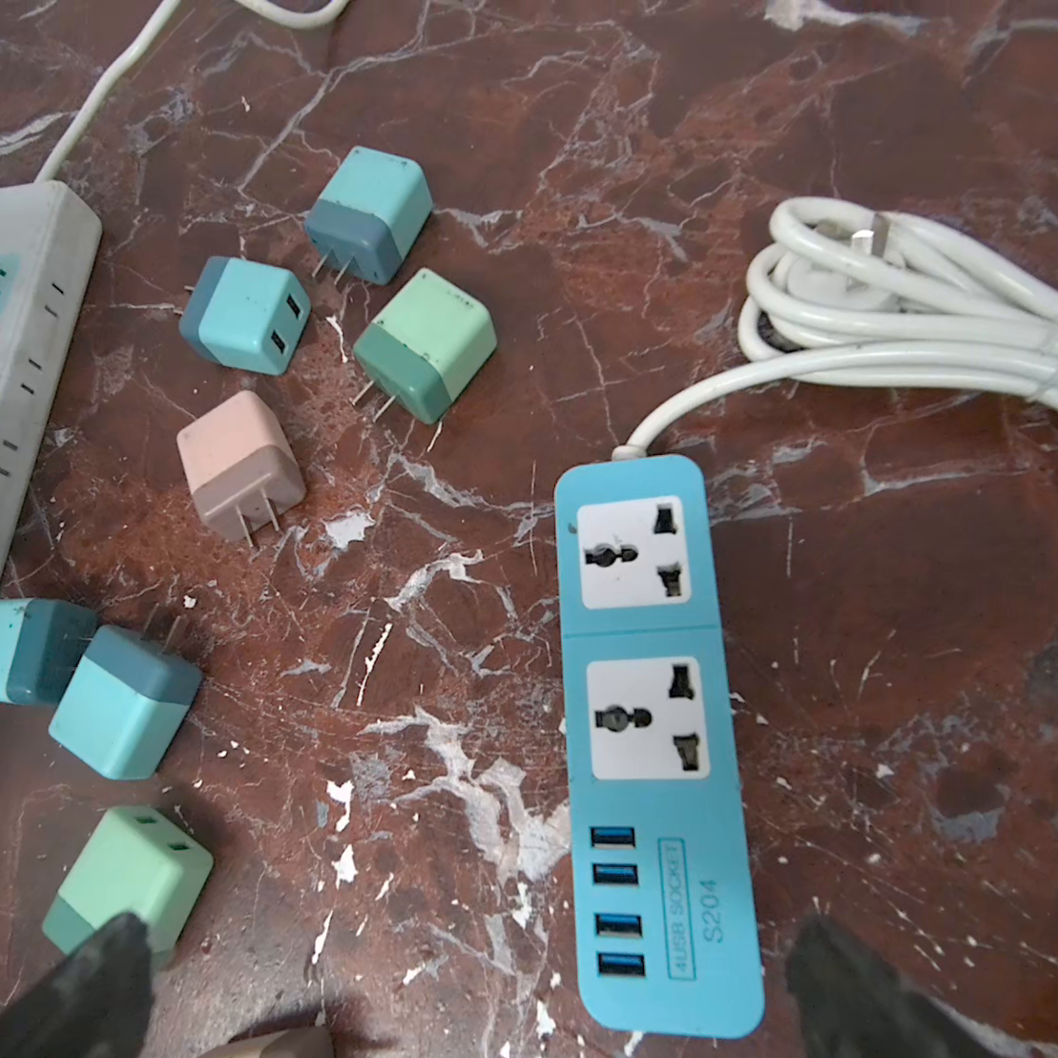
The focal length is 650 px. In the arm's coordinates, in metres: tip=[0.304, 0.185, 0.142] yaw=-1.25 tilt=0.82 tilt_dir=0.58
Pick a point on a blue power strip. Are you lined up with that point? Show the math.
Blue power strip: pixel (656, 755)
Going straight down, the gripper lands at: (572, 870)
Error right in the image ≈ 0.030 m
Error up in the image ≈ 0.032 m
Image right, in the arm's axes = (cos(yaw), sin(yaw)) = (cos(-1.25), sin(-1.25)) = (0.315, -0.949)
Image up, in the arm's axes = (-sin(yaw), cos(yaw)) = (0.949, 0.315)
Move = error right * image right + error up * image up = 0.030 * (0.315, -0.949) + 0.032 * (0.949, 0.315) = (0.040, -0.018) m
New position = tip + move = (0.304, 0.185) + (0.040, -0.018) = (0.344, 0.167) m
Distance to move = sqrt(0.040^2 + (-0.018)^2) = 0.044 m
Lined up (within 0.02 m)? 0.044 >= 0.02, so no
